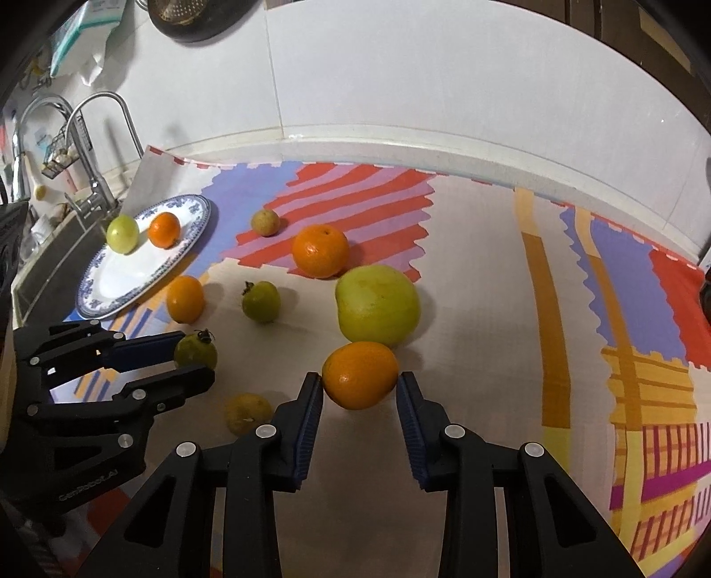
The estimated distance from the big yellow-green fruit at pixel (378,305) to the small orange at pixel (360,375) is 4.2 cm.
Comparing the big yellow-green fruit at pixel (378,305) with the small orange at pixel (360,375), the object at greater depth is the big yellow-green fruit.
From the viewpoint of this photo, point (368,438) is 13.7 cm away.
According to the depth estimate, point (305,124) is 30.5 cm from the camera.
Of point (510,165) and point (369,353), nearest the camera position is point (369,353).
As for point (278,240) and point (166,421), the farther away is point (278,240).
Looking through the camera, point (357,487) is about 12.0 cm away.
